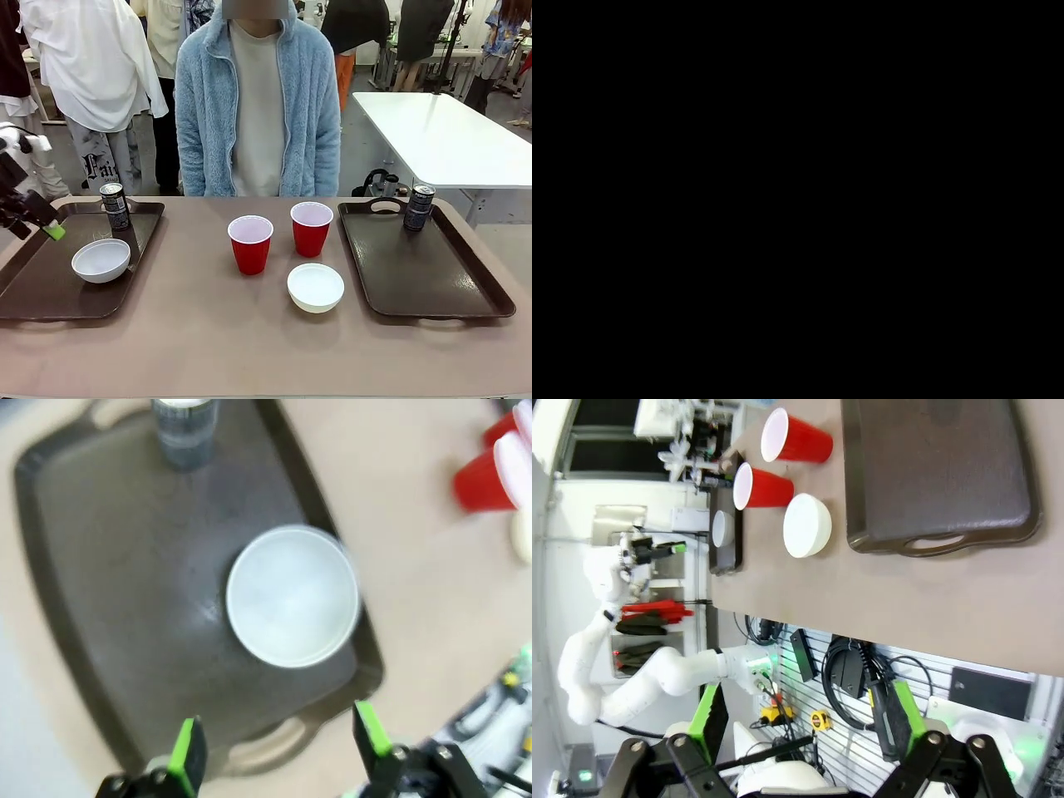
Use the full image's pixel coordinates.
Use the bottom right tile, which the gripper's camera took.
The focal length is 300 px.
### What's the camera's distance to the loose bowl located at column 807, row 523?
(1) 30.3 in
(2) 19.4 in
2

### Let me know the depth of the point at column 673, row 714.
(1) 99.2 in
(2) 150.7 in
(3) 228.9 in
2

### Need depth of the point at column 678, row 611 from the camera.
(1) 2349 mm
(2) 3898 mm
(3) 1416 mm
2

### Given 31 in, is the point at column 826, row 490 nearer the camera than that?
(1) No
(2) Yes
2

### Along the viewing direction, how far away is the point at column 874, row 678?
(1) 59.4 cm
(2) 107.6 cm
1

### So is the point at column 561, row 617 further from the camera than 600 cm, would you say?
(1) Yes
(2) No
2

